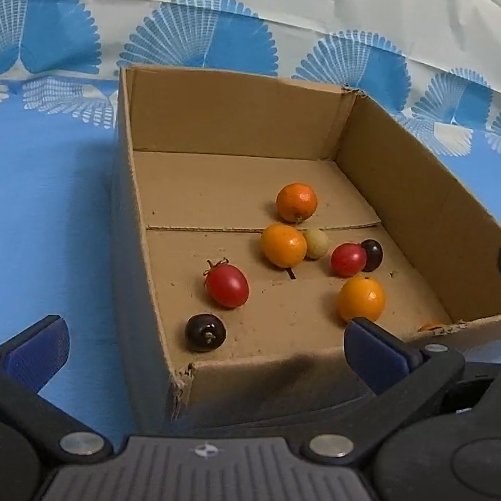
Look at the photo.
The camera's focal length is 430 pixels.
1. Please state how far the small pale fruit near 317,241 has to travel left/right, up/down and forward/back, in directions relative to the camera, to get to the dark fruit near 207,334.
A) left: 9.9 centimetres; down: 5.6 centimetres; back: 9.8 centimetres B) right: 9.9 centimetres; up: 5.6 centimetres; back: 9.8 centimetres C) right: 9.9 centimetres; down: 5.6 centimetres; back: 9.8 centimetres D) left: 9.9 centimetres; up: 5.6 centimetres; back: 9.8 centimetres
A)
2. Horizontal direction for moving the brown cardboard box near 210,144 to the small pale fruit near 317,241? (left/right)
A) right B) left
A)
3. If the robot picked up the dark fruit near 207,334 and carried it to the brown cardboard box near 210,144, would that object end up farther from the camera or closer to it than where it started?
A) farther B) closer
A)
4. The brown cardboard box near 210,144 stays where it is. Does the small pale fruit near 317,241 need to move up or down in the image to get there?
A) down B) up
B)
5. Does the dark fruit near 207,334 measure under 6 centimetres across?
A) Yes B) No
A)
